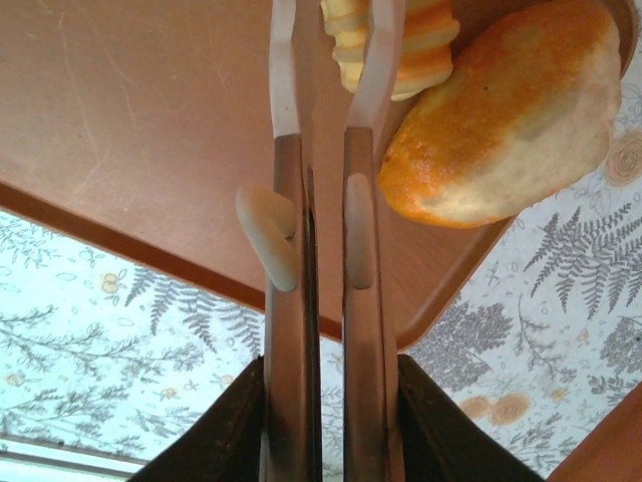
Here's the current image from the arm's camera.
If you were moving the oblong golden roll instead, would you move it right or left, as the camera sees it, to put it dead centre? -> left
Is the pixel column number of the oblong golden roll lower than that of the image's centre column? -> no
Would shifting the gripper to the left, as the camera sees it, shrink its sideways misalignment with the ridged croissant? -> no
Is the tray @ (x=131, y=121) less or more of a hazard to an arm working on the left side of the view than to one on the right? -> more
